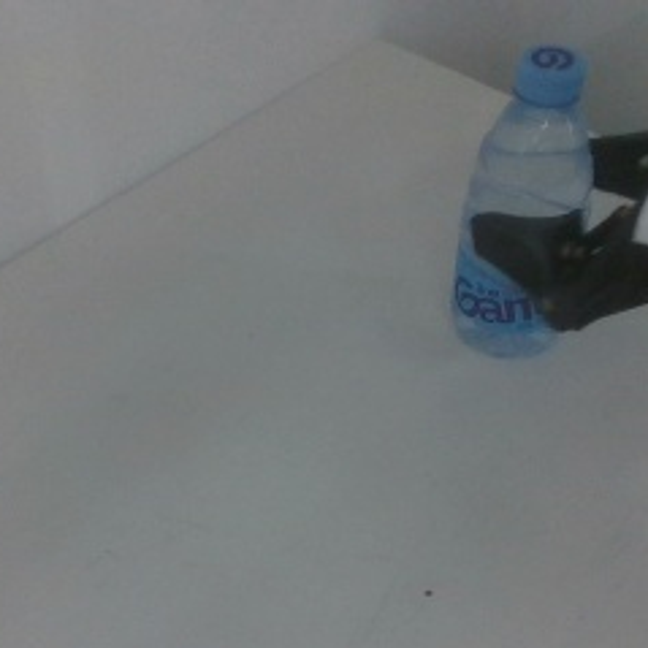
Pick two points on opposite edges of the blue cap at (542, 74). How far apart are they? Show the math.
True size ~ 2.9 cm
Edges: (518, 68), (581, 84)
Size in pixels = sqrt((581 - 518)**2 + (84 - 68)**2) = 65 px
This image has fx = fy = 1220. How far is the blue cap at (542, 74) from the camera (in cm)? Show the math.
Distance = focal length * true size / size in pixels = 1220 * 2.9 / 65 = 54.4 cm
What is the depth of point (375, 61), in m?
0.875
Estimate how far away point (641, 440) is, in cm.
63.4
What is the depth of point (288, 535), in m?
0.600
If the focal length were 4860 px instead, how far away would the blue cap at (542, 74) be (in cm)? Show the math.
Distance = focal length * true size / size in pixels = 4860 * 2.9 / 65 = 216.8 cm
